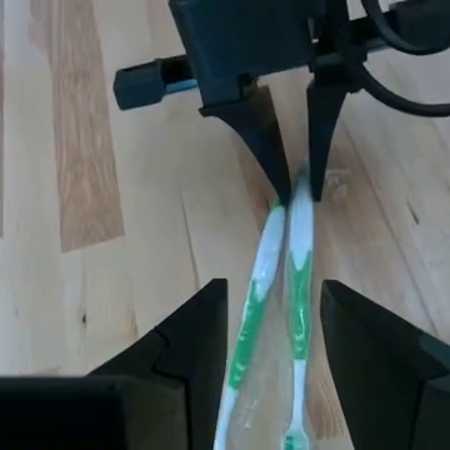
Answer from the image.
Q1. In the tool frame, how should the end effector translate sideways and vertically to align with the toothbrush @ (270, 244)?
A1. Right: 0.4 inches and down: 1.6 inches.

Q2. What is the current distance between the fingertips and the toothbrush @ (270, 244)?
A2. 5.3 inches.

